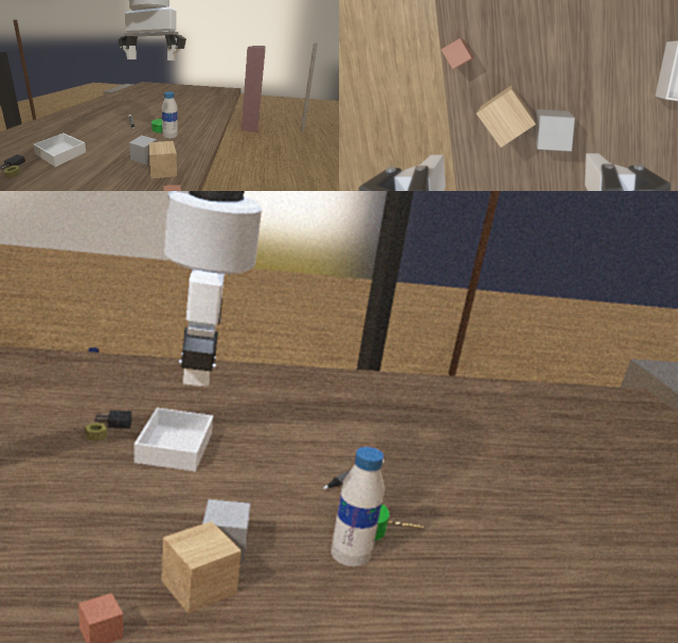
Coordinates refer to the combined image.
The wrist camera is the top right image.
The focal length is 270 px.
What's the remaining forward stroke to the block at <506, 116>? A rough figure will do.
about 8 inches
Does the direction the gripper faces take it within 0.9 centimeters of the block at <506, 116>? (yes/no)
no
